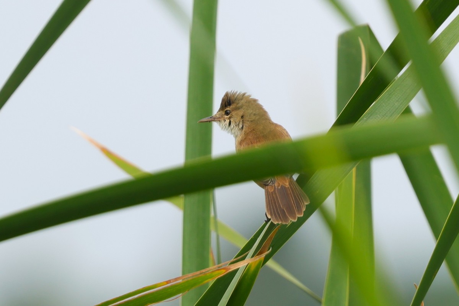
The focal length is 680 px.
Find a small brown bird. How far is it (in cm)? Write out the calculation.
Location: (258, 135)
Edge pixels: (230, 91), (296, 220)
Span in pixels = sqrt((296 - 230)^2 + (220 - 91)^2) = 145 px
Real span: about 14.0 cm
Depth = focal length * real span / span in pixels = 680 * 14.0 / 145 = 65.7 cm
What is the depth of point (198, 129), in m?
0.446
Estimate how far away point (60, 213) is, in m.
0.303
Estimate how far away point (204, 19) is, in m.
0.434
